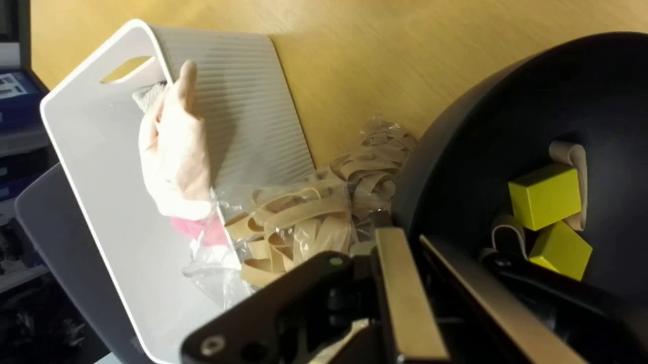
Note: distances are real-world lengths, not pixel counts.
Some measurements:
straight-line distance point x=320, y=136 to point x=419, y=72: 143 millimeters
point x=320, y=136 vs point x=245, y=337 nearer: Point x=245, y=337
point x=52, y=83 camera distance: 852 millimeters
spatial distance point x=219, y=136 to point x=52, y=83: 750 millimeters
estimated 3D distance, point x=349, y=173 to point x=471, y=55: 153 millimeters
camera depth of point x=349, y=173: 300 millimeters
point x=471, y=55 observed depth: 326 millimeters
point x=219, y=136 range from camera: 350 millimeters
